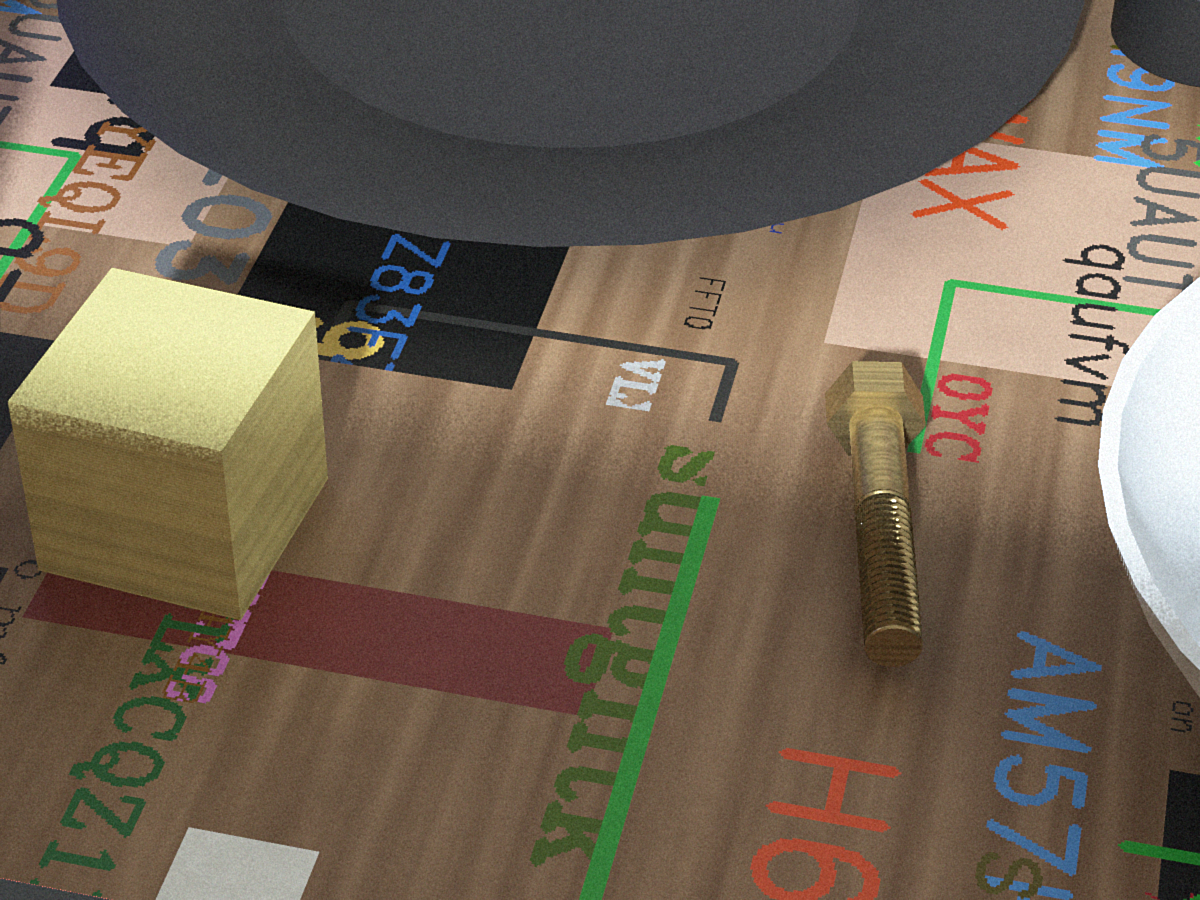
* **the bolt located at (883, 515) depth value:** 45.7 cm
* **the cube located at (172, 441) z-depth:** 43.1 cm
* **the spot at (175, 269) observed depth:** 52.8 cm
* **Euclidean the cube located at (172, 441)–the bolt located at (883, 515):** 12.2 cm
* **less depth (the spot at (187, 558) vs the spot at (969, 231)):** the spot at (187, 558)
